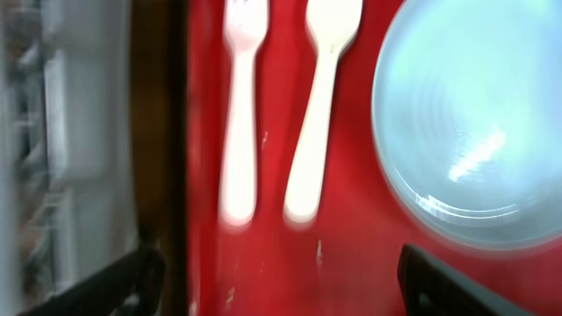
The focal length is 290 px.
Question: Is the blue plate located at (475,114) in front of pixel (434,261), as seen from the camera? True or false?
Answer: false

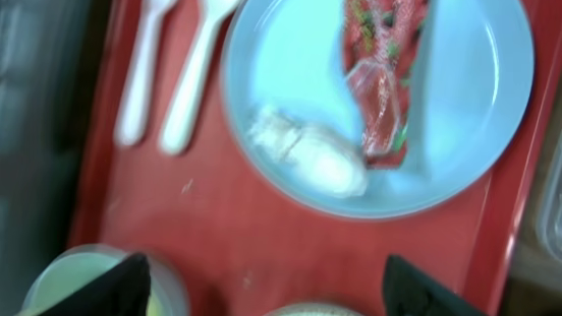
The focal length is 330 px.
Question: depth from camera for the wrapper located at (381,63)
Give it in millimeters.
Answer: Maybe 218 mm.

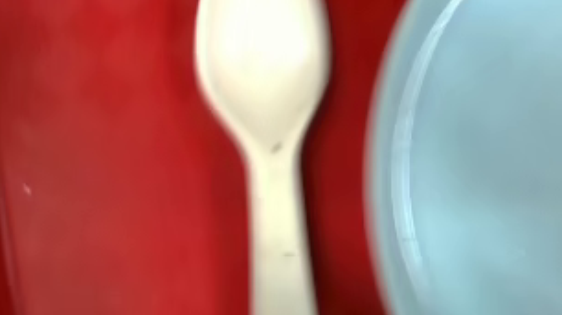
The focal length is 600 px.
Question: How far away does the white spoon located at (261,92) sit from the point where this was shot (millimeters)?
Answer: Depth: 162 mm.

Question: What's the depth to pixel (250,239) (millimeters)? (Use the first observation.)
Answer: Close to 185 mm.

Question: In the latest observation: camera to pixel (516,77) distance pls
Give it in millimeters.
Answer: Approximately 178 mm.

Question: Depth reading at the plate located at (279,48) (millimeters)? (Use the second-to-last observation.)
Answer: Around 235 mm.

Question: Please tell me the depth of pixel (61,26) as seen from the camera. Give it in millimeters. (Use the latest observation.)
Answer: It's roughly 164 mm from the lens.

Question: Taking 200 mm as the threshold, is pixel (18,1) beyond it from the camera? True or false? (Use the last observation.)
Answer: false

